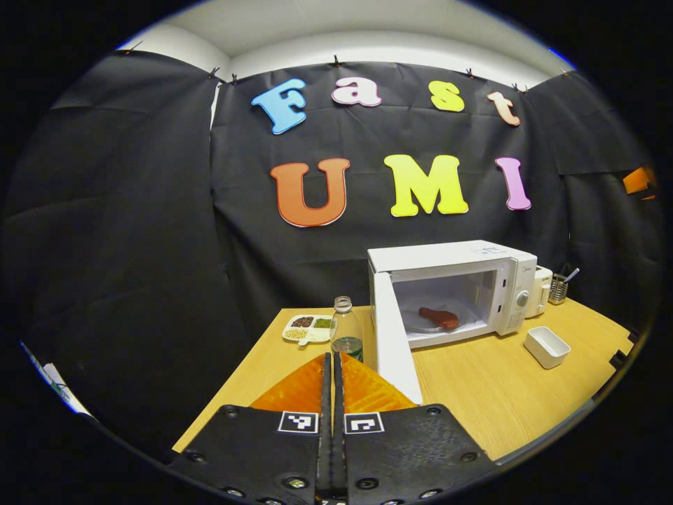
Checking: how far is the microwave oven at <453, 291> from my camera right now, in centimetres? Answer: That's 63.1 centimetres.
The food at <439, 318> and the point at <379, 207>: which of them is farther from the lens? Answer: My answer is the point at <379, 207>.
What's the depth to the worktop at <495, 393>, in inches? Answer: The camera is 10.4 inches from the worktop at <495, 393>.
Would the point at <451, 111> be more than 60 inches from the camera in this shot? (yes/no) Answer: no
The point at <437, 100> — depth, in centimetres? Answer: I'd estimate 76.6 centimetres.
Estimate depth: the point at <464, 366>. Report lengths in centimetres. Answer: The point at <464, 366> sits about 37.6 centimetres away.
